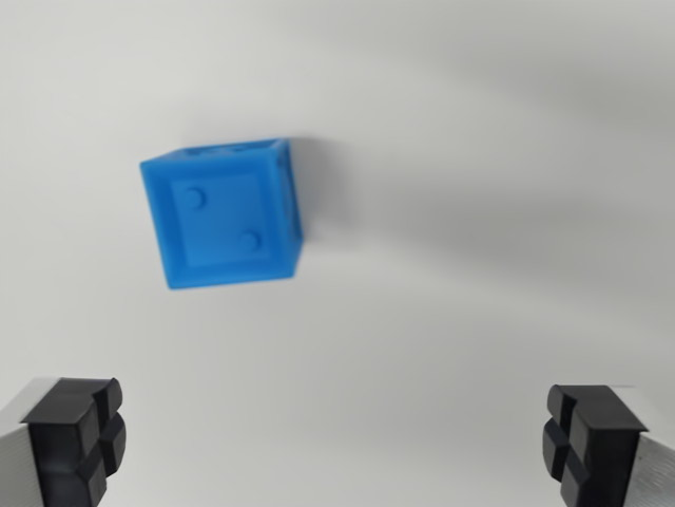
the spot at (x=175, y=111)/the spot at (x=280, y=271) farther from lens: the spot at (x=175, y=111)
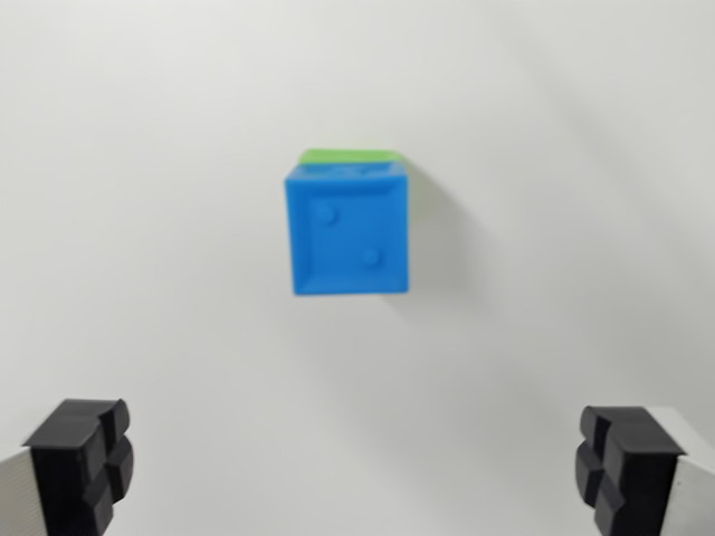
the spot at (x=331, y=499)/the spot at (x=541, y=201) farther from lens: the spot at (x=331, y=499)
